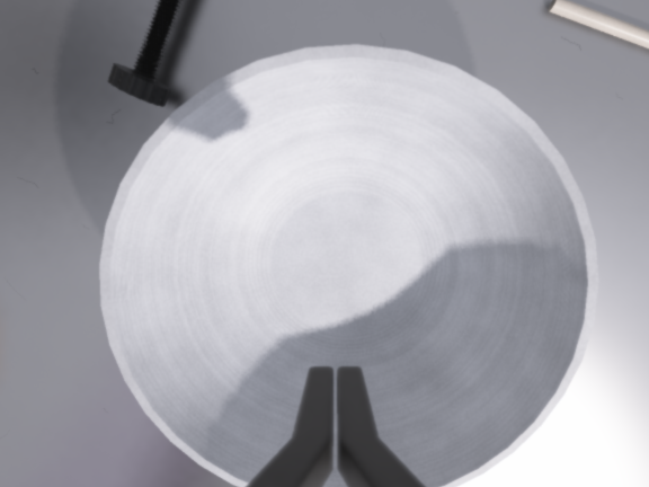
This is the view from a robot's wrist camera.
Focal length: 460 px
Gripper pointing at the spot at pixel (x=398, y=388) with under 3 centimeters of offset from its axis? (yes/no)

no

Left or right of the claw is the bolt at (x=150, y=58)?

left

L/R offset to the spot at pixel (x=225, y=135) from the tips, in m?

left: 0.034 meters

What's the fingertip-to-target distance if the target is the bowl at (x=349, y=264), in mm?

82 millimeters

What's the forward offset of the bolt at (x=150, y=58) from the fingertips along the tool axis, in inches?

3.1 inches

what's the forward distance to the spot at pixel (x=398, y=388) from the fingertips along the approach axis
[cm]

6.7 centimeters

